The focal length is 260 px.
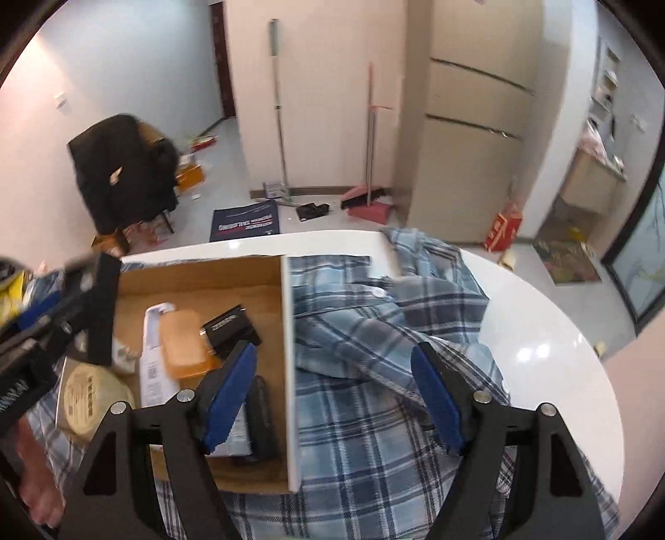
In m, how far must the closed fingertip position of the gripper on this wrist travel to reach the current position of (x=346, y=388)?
0.078

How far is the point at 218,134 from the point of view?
108.71 inches

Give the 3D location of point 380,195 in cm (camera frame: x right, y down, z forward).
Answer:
(30.1, -50.9, 151.0)

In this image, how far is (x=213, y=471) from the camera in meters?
0.136

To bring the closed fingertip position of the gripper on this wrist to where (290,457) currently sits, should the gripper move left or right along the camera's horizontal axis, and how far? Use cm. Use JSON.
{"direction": "left", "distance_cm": 2.5}

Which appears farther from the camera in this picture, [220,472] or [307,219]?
[307,219]

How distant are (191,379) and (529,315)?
34.9 centimetres

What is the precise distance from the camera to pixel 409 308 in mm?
214

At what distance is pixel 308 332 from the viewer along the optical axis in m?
0.207

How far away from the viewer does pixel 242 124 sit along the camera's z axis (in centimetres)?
125.2

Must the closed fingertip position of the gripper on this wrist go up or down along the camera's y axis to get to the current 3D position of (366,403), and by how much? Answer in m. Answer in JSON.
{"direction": "down", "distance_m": 0.060}

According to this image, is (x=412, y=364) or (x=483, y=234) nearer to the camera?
(x=412, y=364)

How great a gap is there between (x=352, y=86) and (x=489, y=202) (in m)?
0.954

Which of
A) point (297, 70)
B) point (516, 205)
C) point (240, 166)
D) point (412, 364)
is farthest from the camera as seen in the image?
point (240, 166)

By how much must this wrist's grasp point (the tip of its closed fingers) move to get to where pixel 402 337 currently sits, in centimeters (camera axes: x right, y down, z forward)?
(5.2, 0.8, 5.3)

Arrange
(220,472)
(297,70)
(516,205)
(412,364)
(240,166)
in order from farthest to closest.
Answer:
(240,166) > (516,205) > (297,70) > (220,472) > (412,364)

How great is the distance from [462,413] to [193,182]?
2308 millimetres

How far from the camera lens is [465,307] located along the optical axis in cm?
19.6

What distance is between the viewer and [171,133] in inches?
83.43

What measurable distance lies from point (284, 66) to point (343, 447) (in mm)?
1513

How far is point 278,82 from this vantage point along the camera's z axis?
106.0 centimetres

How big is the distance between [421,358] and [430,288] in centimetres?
12.6

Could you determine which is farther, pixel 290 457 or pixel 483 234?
pixel 483 234

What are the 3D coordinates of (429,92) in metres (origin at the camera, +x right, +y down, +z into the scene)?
(0.376, -0.710, 0.737)

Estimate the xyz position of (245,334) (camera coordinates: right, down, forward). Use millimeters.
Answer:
(-66, 44, 186)

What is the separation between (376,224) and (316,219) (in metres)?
0.353

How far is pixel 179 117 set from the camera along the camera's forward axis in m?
2.198
